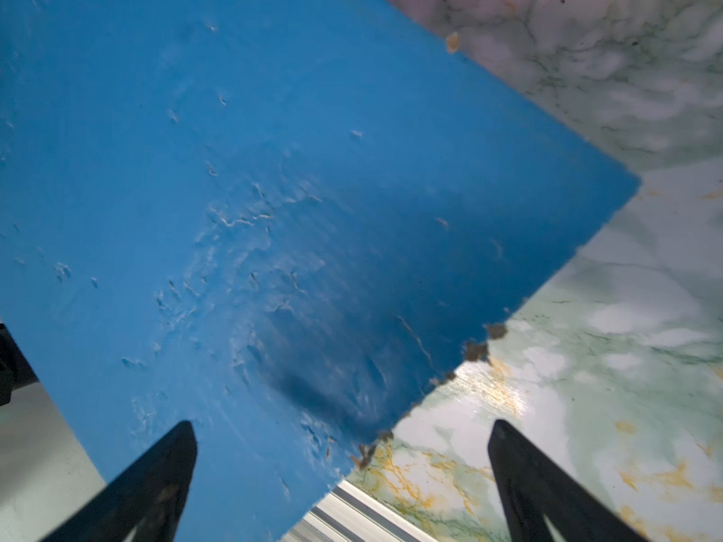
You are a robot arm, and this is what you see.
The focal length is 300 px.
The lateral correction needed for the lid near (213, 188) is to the left.
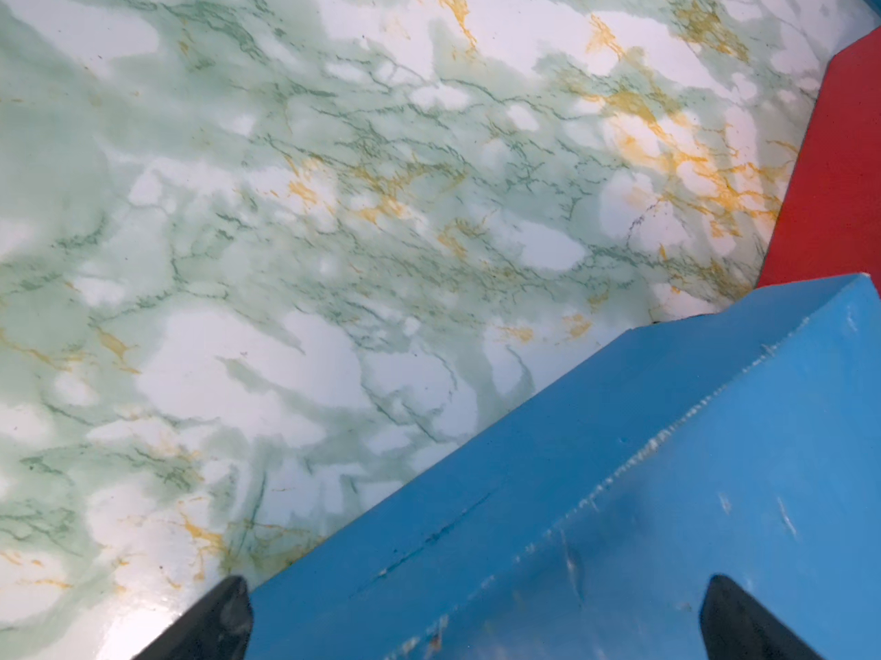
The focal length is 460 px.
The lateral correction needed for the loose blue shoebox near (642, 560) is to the right.
